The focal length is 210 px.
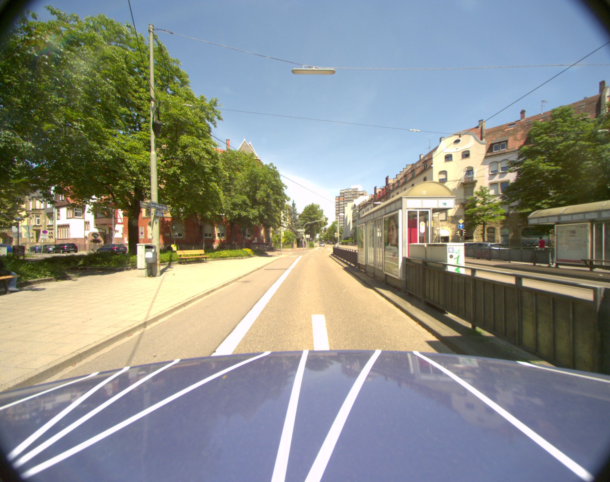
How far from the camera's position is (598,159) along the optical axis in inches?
596

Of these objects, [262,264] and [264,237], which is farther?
[264,237]

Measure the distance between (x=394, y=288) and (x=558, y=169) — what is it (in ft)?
75.9

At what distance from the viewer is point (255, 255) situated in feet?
72.5

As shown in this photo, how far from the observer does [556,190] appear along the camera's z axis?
781 inches

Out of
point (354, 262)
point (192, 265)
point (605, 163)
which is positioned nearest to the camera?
point (354, 262)

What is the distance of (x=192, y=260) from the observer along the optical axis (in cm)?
1436

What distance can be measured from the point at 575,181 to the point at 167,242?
46.1 metres

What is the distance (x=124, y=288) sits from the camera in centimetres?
709

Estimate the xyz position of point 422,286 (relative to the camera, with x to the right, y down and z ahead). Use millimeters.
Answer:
(2495, 922, 4604)

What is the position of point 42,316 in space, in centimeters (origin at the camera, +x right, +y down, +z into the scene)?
(-551, 153, 447)

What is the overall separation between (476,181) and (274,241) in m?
36.8

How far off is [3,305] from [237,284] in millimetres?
5721

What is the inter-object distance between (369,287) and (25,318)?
839cm

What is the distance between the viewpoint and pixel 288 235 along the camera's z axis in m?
46.8

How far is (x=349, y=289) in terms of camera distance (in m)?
7.47

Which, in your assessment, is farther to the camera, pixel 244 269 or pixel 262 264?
pixel 262 264

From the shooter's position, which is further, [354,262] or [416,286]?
[354,262]

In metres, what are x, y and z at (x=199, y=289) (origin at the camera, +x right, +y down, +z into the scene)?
(-3.66, 1.59, 7.38)

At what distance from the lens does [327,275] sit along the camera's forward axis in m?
10.3

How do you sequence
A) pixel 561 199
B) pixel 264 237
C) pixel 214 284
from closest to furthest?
pixel 214 284 → pixel 561 199 → pixel 264 237

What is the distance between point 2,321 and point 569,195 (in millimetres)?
34235

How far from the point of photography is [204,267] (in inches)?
507
